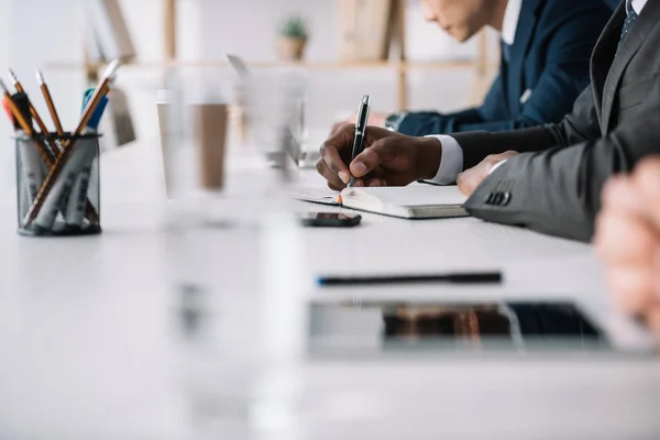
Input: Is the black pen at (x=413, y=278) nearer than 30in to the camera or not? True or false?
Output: False
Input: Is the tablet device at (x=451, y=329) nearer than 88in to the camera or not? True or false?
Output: True
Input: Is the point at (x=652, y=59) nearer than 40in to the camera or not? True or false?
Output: False
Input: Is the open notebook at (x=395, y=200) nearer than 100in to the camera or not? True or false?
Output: True
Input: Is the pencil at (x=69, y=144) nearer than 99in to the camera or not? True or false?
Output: True
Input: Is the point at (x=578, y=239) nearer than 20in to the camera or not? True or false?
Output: False
